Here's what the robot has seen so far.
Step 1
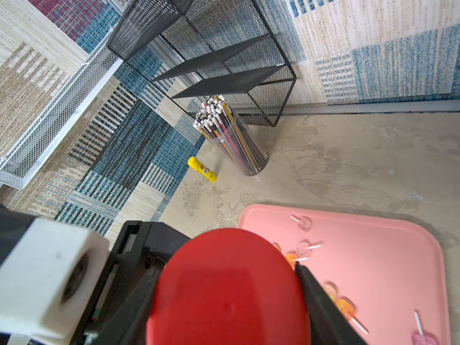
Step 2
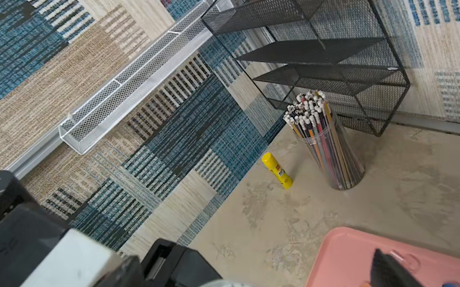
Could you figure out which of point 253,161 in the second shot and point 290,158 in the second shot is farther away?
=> Point 253,161 in the second shot.
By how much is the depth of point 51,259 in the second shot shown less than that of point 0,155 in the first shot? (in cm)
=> 33.4 centimetres.
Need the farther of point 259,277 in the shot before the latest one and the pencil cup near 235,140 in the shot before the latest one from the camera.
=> The pencil cup near 235,140 in the shot before the latest one.
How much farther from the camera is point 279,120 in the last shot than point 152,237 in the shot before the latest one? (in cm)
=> 75.4 centimetres.
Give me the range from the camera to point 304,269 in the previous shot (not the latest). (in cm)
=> About 9.1 centimetres.
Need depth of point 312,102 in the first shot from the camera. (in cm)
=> About 49.6 centimetres.
